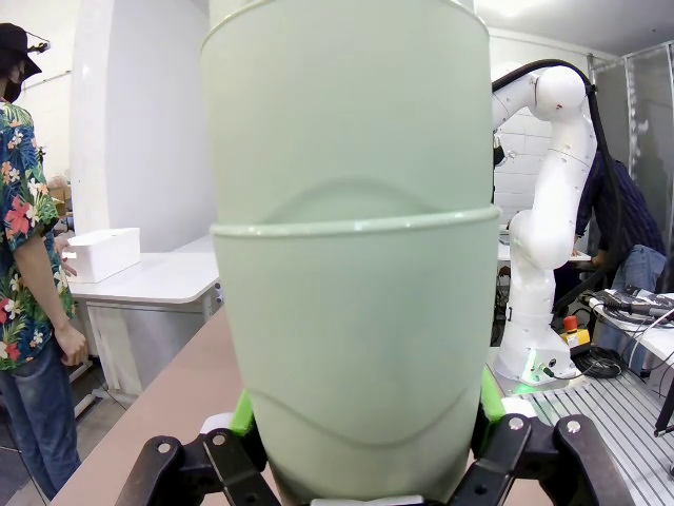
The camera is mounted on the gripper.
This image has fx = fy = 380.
Point to the white box, then give the depth in m.
101,253, 1.2 m
Give the pixel coordinates of a side table.
159,275
What distance separates the spot at pixel 101,54 from the camera, in m? Roughly is fine.
1.5 m.
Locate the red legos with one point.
The camera can't see the red legos from here.
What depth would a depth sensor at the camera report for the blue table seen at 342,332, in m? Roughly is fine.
I don't see a blue table.
Which is nearer in depth, the spot at pixel 91,119 or the spot at pixel 420,351?
The spot at pixel 420,351.
